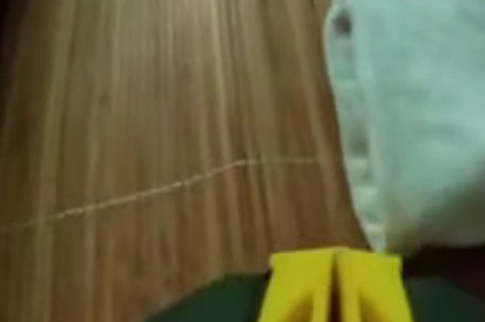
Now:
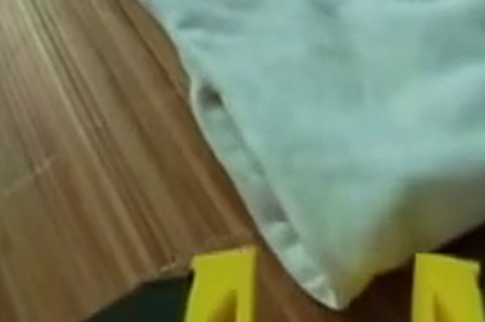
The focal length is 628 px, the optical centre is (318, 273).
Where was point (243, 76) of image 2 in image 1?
[378, 13]
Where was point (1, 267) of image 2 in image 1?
[92, 114]
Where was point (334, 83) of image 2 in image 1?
[466, 50]
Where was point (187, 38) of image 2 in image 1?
out of view
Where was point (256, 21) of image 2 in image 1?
out of view
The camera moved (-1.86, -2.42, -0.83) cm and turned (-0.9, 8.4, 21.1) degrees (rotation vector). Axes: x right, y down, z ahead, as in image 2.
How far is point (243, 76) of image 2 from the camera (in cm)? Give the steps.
Match in image 1: (378, 13)
Lens distortion: too large to triangulate
Estimated depth ≈ 24.3 cm
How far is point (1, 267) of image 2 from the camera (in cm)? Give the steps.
Match in image 1: (92, 114)
Lens distortion: too large to triangulate
Estimated depth ≈ 25.0 cm
